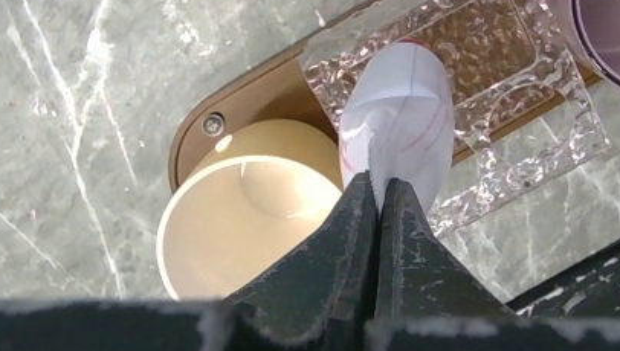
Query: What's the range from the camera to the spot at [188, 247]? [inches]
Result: The camera is 11 in from the spot at [188, 247].
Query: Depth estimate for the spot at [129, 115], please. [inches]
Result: It's about 15 in away.
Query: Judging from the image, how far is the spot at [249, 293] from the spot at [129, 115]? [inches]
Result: Roughly 13 in.
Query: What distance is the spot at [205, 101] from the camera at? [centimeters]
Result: It's about 36 cm away.
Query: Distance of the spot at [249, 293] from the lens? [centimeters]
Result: About 9 cm.
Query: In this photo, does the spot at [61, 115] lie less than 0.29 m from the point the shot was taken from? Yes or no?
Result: No
